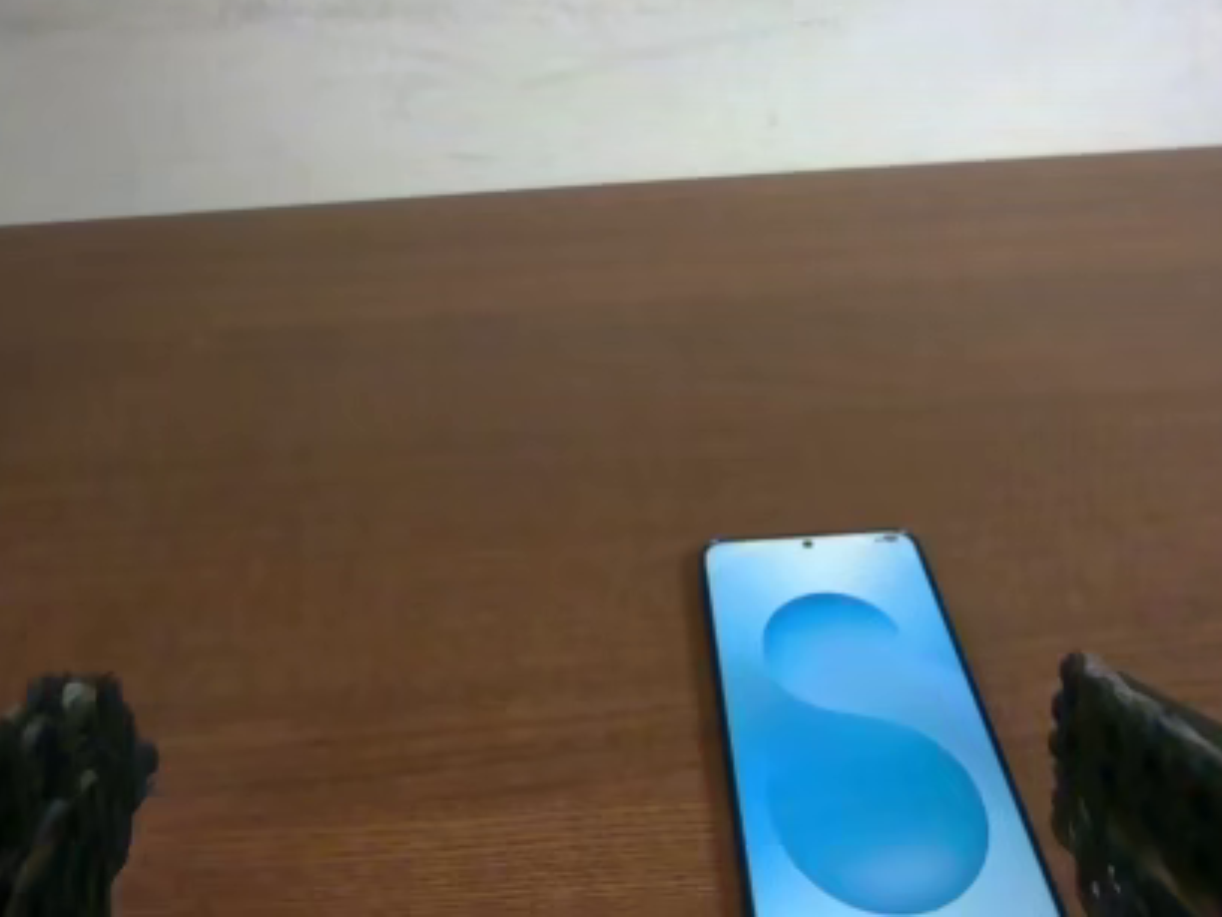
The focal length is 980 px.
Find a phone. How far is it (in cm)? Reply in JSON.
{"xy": [879, 801], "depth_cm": 26.6}
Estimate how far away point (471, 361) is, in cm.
47.1
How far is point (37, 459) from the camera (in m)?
0.423
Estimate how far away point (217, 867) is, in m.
0.264
